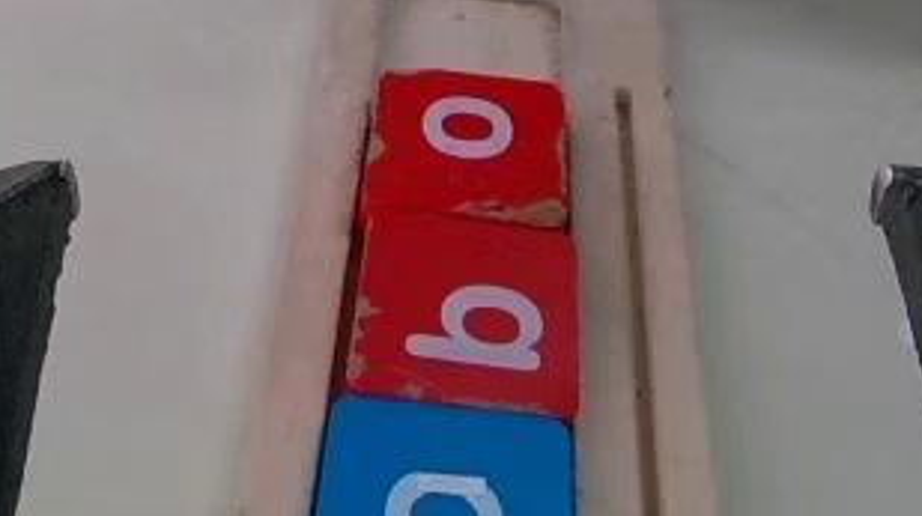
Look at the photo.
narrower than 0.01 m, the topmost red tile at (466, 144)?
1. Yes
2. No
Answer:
2.
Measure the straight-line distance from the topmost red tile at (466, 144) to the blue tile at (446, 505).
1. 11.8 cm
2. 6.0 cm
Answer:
2.
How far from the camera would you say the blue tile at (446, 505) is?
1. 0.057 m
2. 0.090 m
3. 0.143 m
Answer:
3.
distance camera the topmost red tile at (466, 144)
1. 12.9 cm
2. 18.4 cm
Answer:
2.
